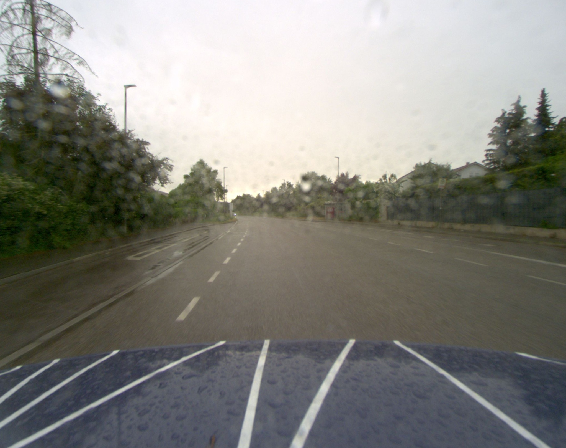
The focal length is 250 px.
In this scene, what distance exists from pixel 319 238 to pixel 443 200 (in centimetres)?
914

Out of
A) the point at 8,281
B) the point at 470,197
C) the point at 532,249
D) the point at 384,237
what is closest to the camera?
the point at 8,281

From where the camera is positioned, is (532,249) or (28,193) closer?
(28,193)

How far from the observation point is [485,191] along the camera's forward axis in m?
14.2

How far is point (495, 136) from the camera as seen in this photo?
69.1 ft

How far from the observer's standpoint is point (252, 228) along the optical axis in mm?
23196

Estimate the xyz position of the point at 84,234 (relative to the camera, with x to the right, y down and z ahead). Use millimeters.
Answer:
(-8484, 459, 10230)

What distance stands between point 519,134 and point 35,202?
29917 mm

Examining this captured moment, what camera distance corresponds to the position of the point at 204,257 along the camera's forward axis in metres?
9.32

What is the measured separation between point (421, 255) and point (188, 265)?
7.90m

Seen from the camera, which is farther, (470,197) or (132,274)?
(470,197)

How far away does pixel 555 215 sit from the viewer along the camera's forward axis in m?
11.0

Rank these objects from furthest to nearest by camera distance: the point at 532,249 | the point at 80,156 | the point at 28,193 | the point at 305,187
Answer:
the point at 305,187 > the point at 80,156 > the point at 532,249 > the point at 28,193

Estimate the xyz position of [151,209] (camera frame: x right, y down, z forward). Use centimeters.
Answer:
(-889, -98, 1636)

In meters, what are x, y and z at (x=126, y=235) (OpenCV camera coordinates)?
(-8.68, 0.60, 13.41)

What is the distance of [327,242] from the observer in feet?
42.8

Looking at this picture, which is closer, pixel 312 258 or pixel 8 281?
pixel 8 281

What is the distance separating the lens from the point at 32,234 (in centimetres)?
789

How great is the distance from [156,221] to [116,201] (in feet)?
20.1

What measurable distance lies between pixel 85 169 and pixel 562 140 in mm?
42316

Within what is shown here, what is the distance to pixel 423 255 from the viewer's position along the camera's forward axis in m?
9.18

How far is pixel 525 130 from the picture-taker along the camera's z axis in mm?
20134

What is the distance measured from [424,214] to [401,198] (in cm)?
380
